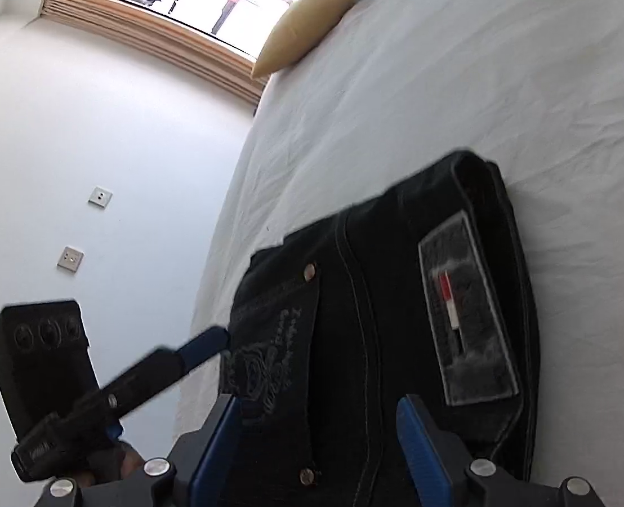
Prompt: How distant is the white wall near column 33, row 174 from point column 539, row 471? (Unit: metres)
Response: Close to 1.756 metres.

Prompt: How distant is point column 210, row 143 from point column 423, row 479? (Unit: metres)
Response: Close to 2.011 metres.

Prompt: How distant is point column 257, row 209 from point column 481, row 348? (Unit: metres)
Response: Close to 0.471 metres.

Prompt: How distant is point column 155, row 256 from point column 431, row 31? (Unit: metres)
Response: Close to 1.321 metres.

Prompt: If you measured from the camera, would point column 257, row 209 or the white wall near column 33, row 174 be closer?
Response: Point column 257, row 209 is in front.

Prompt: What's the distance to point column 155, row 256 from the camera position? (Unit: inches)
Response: 53.8 inches from the camera.

